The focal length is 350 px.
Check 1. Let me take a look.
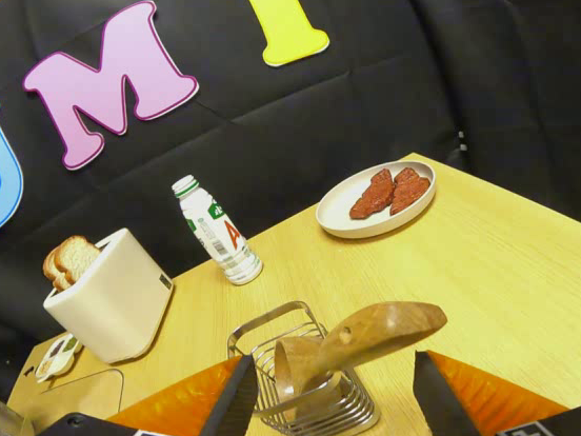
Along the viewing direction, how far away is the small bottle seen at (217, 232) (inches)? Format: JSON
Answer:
{"result_in": 19.2}
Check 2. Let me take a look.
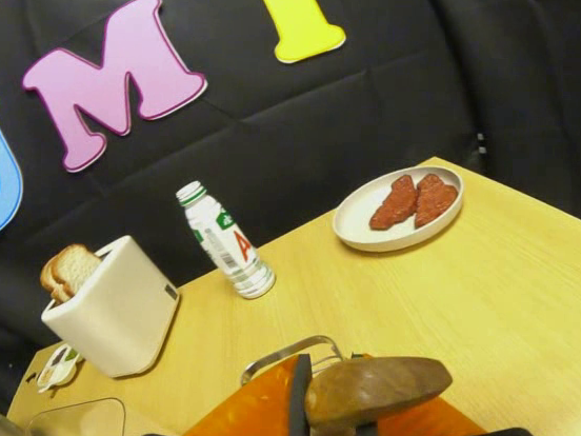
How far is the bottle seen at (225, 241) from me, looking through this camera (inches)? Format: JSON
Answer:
{"result_in": 17.7}
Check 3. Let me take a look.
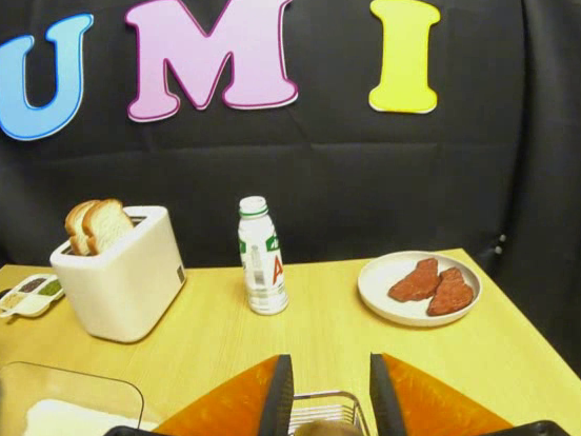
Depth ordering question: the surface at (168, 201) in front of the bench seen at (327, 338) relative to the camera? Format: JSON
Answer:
{"result": false}
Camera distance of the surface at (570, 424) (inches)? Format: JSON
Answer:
{"result_in": 7.7}
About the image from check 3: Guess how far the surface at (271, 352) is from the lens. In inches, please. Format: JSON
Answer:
{"result_in": 16.6}
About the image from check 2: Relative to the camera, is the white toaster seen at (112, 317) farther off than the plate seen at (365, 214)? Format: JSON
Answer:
{"result": false}
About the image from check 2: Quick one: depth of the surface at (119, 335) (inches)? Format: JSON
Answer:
{"result_in": 15.9}
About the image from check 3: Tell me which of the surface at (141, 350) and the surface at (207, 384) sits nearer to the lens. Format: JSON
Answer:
{"result": "surface at (207, 384)"}
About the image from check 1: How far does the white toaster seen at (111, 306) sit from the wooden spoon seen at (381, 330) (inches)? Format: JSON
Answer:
{"result_in": 17.8}
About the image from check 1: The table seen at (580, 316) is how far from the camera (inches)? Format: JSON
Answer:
{"result_in": 7.2}
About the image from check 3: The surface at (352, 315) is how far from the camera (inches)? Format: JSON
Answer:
{"result_in": 18.9}
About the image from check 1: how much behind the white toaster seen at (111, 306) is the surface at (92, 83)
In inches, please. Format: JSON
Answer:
{"result_in": 6.9}
